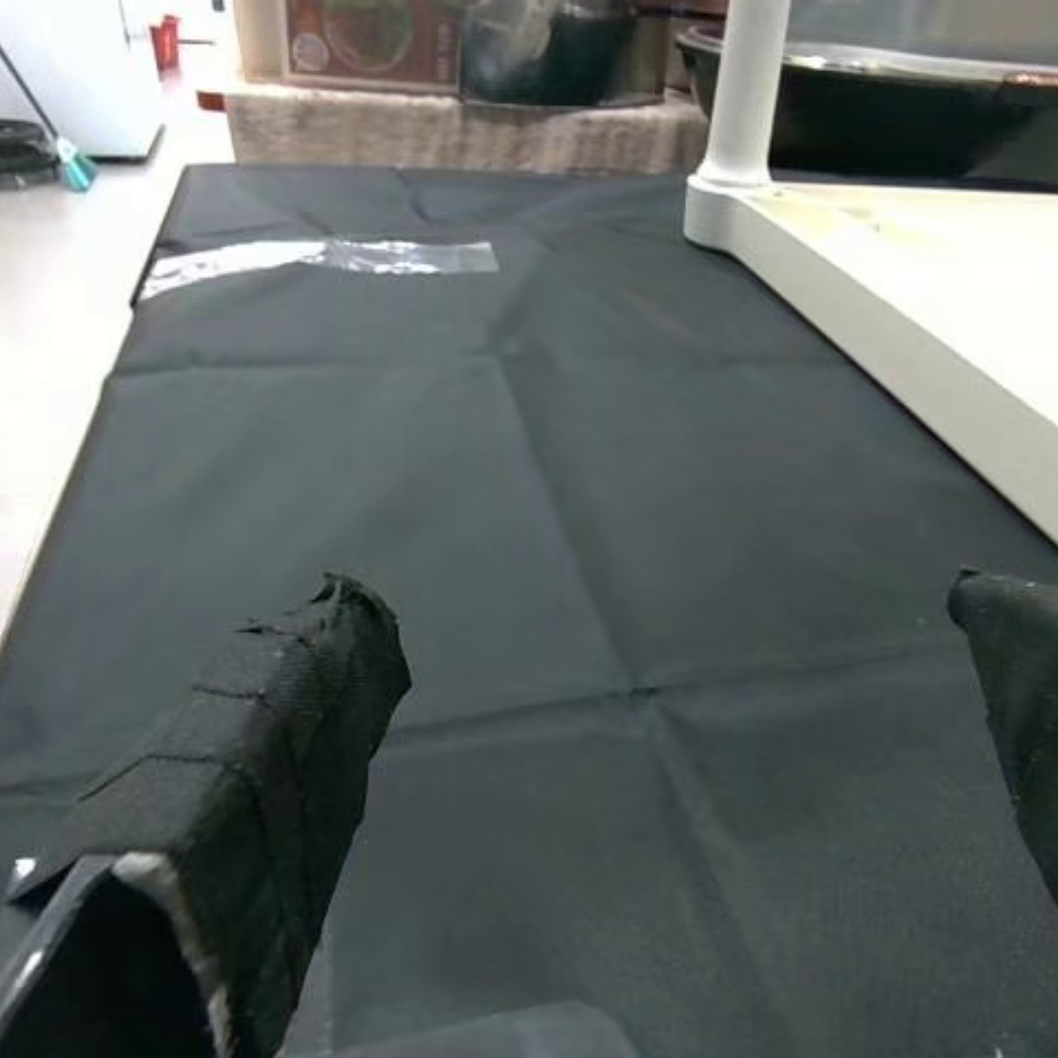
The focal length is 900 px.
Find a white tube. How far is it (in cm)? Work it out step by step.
Pixel: (754, 38)
Endpoints: (717, 88), (776, 96)
Apparent size = √((776 - 717)² + (96 - 88)²) = 60 px
Real size ≈ 3.3 cm
Depth = focal length · real size / apparent size = 900 · 3.3 / 60 = 49.5 cm
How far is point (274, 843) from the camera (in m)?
0.07
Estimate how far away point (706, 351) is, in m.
0.38
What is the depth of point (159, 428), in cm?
28.1
